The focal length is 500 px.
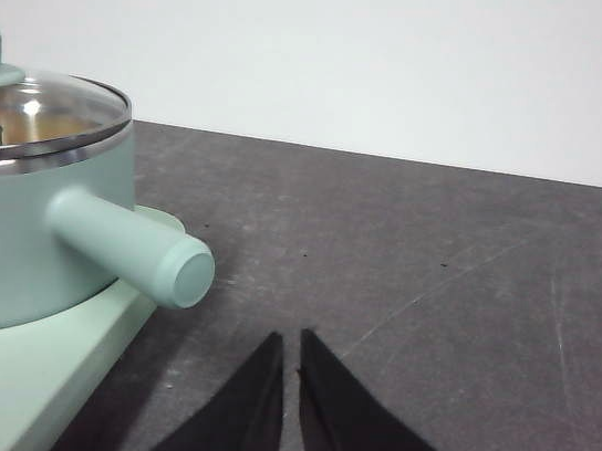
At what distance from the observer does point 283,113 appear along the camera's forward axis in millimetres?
733

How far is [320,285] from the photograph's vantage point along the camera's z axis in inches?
16.23

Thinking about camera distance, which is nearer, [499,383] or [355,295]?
[499,383]

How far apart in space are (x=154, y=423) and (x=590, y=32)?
0.661 metres

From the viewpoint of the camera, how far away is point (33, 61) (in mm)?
756

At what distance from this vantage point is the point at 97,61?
2.430 feet

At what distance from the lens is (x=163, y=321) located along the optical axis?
0.349 m

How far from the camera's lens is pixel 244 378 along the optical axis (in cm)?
9.6

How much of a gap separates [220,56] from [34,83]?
0.444 metres

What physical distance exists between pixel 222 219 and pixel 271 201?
0.235ft

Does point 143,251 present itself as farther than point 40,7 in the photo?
No

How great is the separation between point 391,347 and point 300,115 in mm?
457

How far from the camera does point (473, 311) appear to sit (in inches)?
15.80

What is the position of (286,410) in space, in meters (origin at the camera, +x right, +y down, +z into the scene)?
(-0.009, 0.108, 0.291)

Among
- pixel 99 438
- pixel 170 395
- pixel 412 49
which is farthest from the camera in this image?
pixel 412 49

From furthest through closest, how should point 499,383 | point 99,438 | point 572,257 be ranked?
point 572,257 > point 499,383 > point 99,438

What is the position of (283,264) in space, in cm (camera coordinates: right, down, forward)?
(-1.5, 3.4, 43.5)

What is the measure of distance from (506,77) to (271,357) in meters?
0.662

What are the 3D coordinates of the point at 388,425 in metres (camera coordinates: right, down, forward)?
(0.014, 0.032, 0.080)

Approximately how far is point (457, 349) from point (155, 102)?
0.587 metres

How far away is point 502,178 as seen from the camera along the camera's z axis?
70.3 cm

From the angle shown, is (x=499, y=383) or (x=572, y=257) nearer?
(x=499, y=383)

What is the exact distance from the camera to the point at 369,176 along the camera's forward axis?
656 millimetres
